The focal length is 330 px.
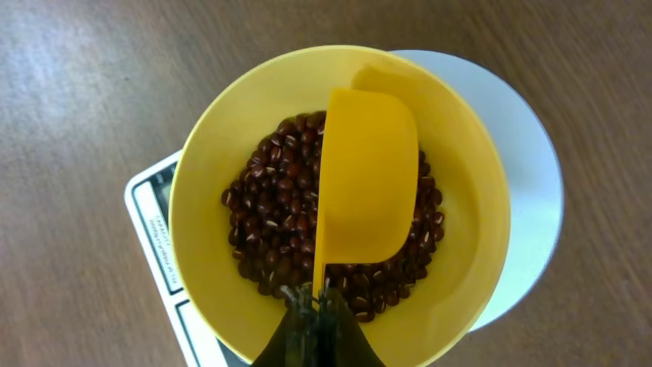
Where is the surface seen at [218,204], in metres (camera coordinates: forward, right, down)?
(0.145, -0.046, 0.009)

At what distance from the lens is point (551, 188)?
6.06 inches

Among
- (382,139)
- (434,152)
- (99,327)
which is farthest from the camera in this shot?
(99,327)

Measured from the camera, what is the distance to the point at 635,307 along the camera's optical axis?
0.18 metres

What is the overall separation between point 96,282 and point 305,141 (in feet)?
0.56

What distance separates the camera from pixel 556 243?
0.608 ft

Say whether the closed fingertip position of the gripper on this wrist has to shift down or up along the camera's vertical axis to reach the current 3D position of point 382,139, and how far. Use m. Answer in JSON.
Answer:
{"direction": "up", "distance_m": 0.050}

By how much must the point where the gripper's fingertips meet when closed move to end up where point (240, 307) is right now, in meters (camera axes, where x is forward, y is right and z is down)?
(0.036, -0.033, 0.015)

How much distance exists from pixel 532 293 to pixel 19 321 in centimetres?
31.3

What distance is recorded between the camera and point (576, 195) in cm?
18.7

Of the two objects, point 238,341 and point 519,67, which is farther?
point 519,67

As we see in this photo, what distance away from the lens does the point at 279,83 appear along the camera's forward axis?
0.13 metres

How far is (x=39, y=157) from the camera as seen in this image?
22.1cm

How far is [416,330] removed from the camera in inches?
4.89

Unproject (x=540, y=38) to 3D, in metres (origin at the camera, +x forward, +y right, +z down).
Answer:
(0.199, 0.132, -0.088)

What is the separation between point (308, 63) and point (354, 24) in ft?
0.35

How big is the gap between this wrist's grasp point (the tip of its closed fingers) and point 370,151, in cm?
5.3

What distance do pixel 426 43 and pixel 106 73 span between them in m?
0.21

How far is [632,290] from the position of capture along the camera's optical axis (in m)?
0.18

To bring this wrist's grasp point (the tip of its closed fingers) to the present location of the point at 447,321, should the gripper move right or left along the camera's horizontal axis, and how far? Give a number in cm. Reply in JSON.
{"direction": "right", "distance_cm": 4.5}

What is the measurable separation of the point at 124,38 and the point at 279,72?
16.6 centimetres

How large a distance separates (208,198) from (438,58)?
12.9cm

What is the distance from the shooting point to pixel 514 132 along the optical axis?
158 mm

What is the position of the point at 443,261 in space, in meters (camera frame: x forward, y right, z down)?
(0.137, 0.050, 0.032)

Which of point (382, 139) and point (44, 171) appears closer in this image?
point (382, 139)

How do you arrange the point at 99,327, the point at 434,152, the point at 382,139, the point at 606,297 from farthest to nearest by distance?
1. the point at 99,327
2. the point at 606,297
3. the point at 434,152
4. the point at 382,139

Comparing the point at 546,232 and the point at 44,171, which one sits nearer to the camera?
the point at 546,232
